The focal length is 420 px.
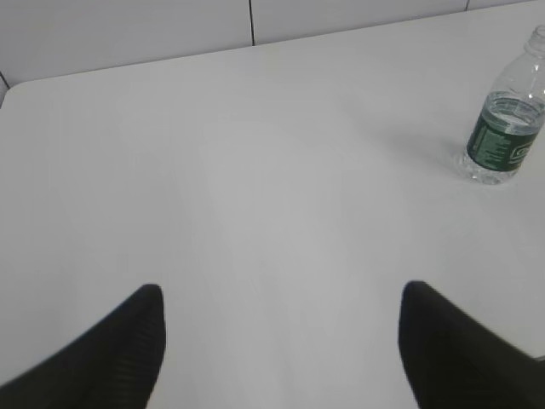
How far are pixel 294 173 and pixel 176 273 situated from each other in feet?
0.583

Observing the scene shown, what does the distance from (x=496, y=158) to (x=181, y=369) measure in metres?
0.375

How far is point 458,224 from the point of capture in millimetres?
435

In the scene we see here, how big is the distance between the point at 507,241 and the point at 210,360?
30.5cm

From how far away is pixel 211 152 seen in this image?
0.526 meters

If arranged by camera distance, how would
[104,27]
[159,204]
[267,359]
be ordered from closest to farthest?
[267,359] → [159,204] → [104,27]

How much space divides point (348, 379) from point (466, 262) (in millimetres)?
164

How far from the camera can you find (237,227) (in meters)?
0.444

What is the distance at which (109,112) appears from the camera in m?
0.593

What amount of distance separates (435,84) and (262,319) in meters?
0.425

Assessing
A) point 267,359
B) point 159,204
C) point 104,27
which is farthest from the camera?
point 104,27

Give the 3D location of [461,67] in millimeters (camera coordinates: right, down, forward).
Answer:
(281, -182, 628)

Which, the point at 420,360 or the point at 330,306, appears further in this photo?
the point at 330,306

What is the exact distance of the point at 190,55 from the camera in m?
0.685

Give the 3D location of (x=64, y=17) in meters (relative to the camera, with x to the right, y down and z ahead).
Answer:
(-0.295, -0.245, 0.600)

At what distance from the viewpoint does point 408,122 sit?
1.800 ft

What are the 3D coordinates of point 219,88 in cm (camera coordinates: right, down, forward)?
(-7.9, -15.1, 62.1)

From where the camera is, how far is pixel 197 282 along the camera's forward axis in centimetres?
40.2

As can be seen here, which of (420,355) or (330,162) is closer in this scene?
(420,355)

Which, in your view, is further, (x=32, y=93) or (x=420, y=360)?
(x=32, y=93)

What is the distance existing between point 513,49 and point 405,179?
13.72 inches

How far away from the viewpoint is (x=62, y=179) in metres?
0.507

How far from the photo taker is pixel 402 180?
48.0cm
